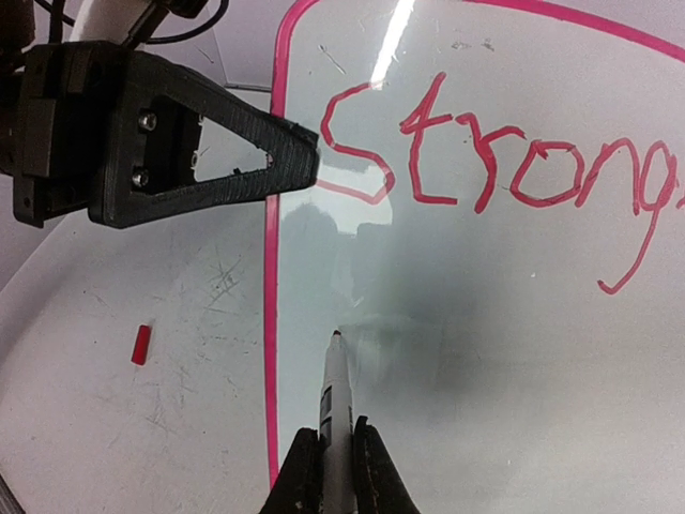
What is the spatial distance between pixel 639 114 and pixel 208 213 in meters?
0.441

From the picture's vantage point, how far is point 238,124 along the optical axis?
122 millimetres

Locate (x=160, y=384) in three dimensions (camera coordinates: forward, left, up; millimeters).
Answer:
(306, 164, -119)

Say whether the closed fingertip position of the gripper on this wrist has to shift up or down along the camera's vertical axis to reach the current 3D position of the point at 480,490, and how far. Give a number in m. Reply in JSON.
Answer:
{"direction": "down", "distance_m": 0.079}

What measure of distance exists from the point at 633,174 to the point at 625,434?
0.135 metres

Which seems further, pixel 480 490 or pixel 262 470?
pixel 262 470

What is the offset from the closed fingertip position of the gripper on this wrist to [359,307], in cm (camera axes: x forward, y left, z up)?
(5.5, -0.8, 3.1)

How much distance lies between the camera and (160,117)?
4.80 inches

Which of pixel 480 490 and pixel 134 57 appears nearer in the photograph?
pixel 134 57

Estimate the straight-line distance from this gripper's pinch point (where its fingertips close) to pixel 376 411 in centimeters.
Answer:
7.4

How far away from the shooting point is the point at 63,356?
1.077 ft

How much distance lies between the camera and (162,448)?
0.880 feet

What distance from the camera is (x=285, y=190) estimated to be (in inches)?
5.22

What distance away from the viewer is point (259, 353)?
0.321 m

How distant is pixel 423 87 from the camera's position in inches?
4.68

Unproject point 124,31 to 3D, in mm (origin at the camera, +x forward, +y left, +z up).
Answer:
(120, 90, 97)

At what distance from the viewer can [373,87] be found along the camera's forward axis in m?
0.123

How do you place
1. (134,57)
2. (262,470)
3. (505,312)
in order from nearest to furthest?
(134,57)
(505,312)
(262,470)

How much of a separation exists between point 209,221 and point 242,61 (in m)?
0.426

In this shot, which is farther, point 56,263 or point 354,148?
point 56,263

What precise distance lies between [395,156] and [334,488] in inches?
4.22

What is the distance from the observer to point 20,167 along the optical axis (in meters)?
0.093

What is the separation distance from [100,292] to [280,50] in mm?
386

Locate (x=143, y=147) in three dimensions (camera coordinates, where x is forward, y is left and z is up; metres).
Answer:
(0.118, 0.069, 0.040)

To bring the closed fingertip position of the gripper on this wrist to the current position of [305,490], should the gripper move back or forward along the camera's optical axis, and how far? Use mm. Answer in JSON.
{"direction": "back", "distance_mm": 31}

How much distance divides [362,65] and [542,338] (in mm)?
129

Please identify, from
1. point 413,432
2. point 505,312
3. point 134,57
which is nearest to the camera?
point 134,57
